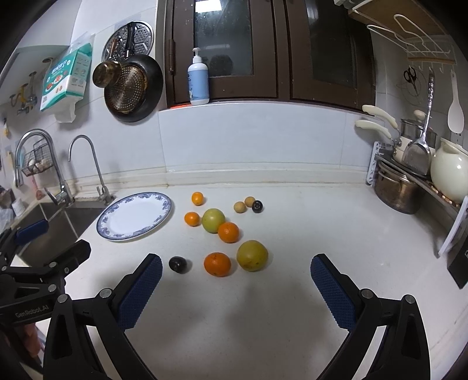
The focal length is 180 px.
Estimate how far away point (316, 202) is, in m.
0.449
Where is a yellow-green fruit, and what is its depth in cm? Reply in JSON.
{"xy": [252, 255], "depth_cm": 25.5}
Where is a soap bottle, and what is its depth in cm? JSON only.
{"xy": [198, 79], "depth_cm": 41.8}
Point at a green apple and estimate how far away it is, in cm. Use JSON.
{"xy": [213, 219], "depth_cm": 34.4}
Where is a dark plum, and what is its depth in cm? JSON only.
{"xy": [177, 264], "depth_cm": 26.3}
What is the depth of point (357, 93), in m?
0.451
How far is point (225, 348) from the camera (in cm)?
16.5
